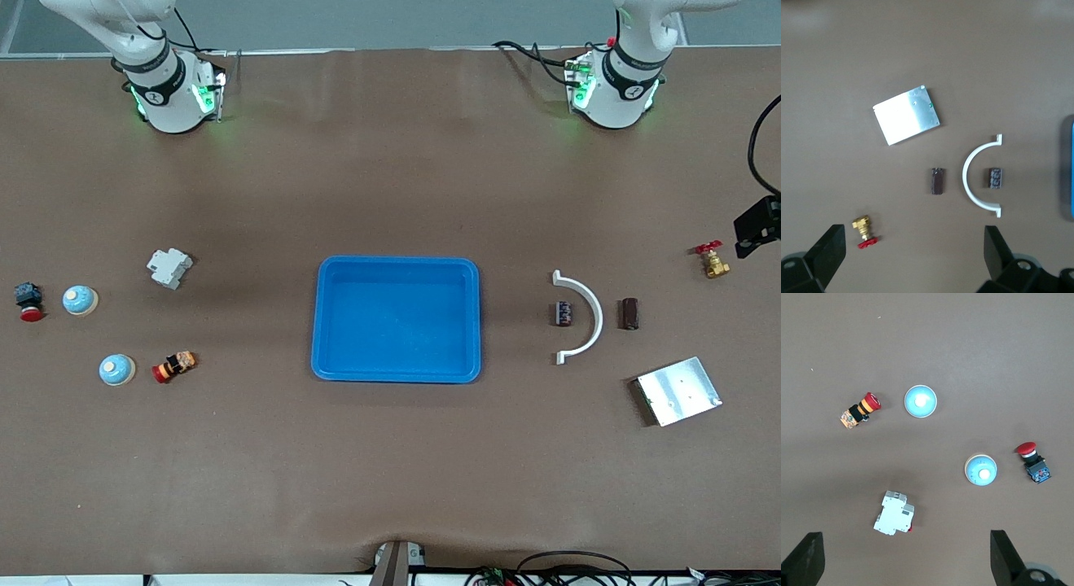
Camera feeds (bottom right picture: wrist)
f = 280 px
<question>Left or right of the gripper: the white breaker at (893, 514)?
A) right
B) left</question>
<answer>B) left</answer>
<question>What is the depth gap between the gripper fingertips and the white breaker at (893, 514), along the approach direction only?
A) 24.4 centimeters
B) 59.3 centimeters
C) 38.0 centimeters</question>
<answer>C) 38.0 centimeters</answer>
